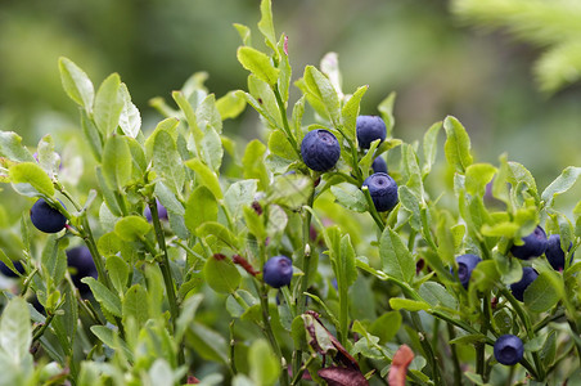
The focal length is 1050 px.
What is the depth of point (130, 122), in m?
0.19
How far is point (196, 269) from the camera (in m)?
0.19
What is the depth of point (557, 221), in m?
0.18
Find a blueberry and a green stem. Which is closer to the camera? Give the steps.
Blueberry: pixel (81, 266), depth ≈ 22.6 cm
Green stem: pixel (166, 273), depth ≈ 18.4 cm
Compare the depths: 18.4 < 22.6
Closer to the camera: green stem
